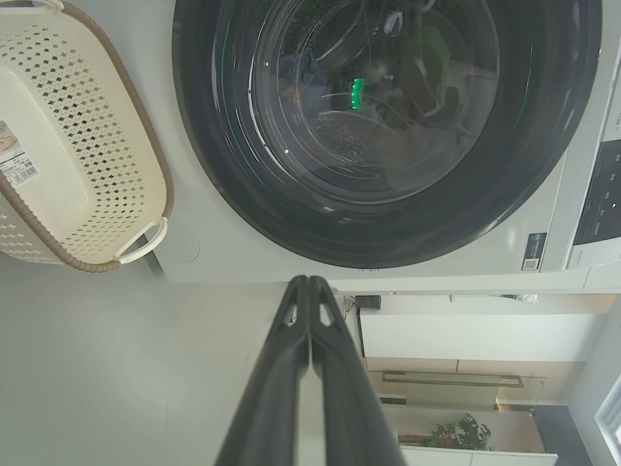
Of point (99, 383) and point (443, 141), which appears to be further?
point (99, 383)

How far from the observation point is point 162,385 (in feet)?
2.028

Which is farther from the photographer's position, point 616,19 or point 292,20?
point 292,20

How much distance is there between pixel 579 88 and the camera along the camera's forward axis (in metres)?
0.288

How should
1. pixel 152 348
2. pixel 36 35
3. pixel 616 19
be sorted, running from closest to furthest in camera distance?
pixel 616 19
pixel 36 35
pixel 152 348

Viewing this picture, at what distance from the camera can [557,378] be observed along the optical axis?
295.3 centimetres

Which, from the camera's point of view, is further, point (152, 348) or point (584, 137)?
point (152, 348)

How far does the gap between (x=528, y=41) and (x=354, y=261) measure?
30.5cm

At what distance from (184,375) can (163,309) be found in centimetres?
16.8

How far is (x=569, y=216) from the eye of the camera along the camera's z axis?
385 millimetres

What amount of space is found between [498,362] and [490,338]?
326 millimetres

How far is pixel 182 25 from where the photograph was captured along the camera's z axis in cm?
33.8

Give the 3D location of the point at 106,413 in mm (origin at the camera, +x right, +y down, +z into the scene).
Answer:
(-324, 288, 489)

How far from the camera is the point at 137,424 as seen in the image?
549 mm

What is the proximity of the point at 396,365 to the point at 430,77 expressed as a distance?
11.289 feet

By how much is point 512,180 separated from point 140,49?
47.5cm

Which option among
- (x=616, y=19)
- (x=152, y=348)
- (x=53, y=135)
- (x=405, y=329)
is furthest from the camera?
(x=405, y=329)

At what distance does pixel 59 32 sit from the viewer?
1.120 feet

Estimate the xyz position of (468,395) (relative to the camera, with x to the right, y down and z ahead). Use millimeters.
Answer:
(1637, 1682, 3305)

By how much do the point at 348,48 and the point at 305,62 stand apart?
0.056 m

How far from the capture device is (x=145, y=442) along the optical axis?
56.4 centimetres

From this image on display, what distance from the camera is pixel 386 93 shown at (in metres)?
0.392

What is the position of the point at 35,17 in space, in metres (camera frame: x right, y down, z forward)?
(-0.287, -0.226, 0.303)
